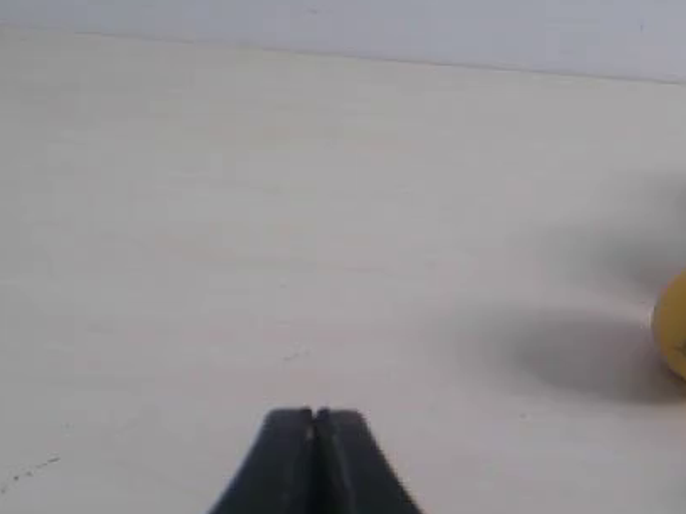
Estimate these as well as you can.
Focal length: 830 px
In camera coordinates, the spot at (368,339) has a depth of 399 millimetres.
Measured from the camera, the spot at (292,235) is 464 millimetres away.
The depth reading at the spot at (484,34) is 662 millimetres.
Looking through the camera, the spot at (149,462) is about 329 millimetres away.
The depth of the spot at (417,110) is 605 millimetres.
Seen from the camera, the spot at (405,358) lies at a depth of 390 millimetres.
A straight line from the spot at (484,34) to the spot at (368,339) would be 354 millimetres long.
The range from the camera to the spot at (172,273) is 428 millimetres.
